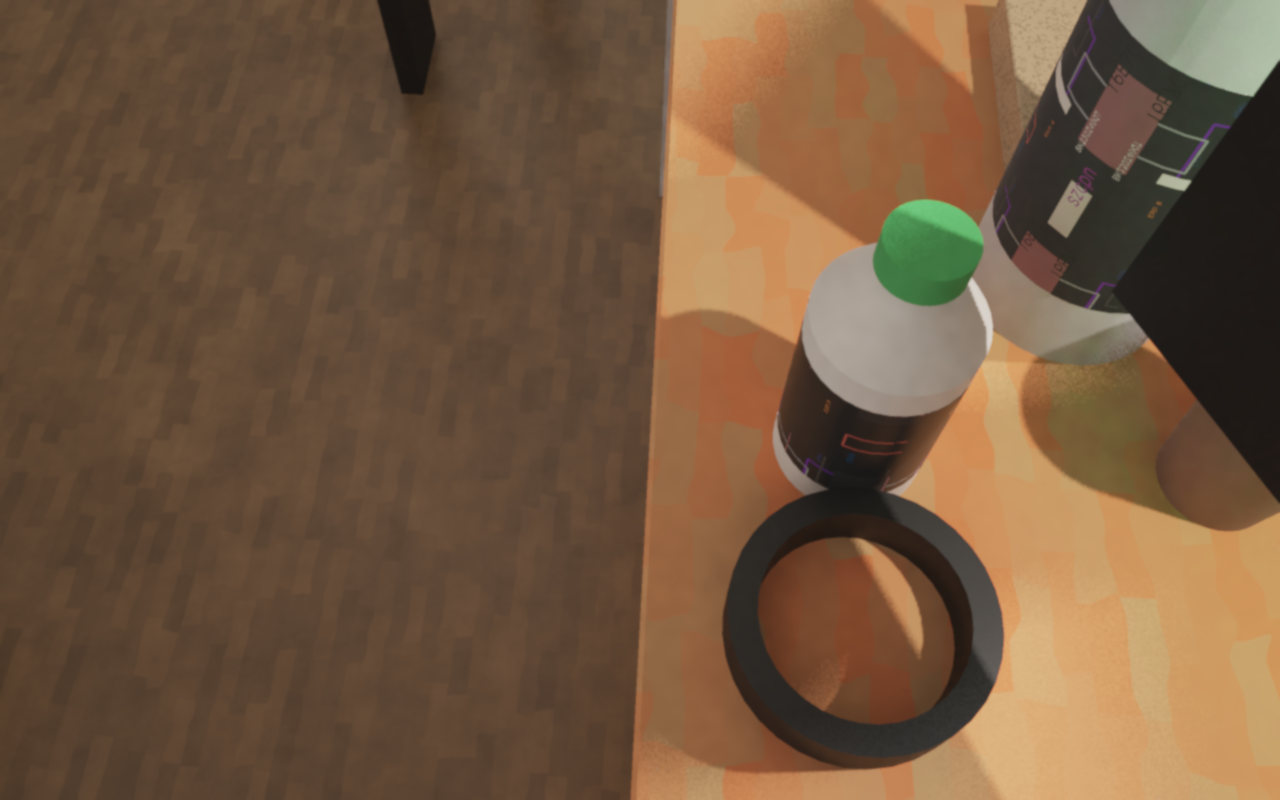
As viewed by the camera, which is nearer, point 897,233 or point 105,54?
point 897,233

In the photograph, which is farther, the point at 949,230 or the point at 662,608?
the point at 662,608

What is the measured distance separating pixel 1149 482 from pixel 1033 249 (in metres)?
0.107

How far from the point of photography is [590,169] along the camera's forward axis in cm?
171.6

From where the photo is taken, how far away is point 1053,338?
0.428m

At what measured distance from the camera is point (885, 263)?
0.302 m

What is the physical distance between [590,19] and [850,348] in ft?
5.641

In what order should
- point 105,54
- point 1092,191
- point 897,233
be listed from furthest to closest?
point 105,54 → point 1092,191 → point 897,233

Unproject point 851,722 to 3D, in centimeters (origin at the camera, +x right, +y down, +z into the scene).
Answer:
(7.1, 10.8, 34.3)

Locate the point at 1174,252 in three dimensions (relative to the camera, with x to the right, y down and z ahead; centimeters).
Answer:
(13.4, -3.7, 25.5)

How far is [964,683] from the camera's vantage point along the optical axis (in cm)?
34.9

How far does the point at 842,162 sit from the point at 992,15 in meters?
0.128

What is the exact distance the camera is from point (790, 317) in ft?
1.475

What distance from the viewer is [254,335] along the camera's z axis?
5.088 ft

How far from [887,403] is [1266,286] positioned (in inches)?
4.66

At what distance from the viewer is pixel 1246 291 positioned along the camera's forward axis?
238mm

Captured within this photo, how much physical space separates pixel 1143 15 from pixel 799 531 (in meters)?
0.202

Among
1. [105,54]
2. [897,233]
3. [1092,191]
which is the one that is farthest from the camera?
[105,54]

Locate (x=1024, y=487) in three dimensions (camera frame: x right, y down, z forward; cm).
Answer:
(15.5, 3.5, 41.1)

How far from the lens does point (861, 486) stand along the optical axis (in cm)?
38.5

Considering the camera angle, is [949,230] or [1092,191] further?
[1092,191]

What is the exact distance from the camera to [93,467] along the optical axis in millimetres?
1442

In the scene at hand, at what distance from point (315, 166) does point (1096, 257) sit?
1550 millimetres
